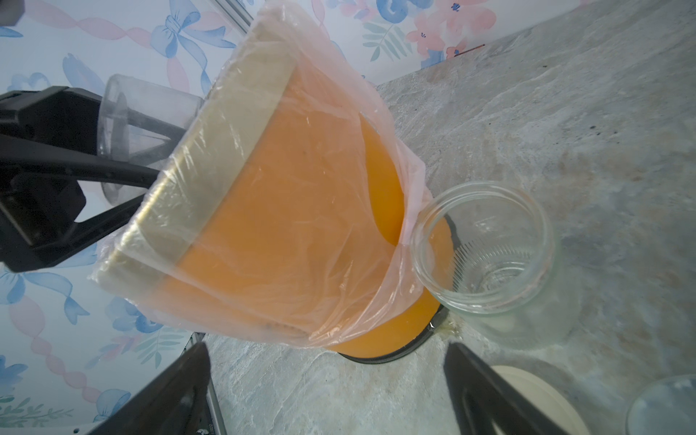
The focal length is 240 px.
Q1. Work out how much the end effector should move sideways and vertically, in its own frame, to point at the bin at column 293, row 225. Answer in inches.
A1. left by 0.9, up by 0.9

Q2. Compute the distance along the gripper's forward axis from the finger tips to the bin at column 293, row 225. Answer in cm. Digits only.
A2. 5.9

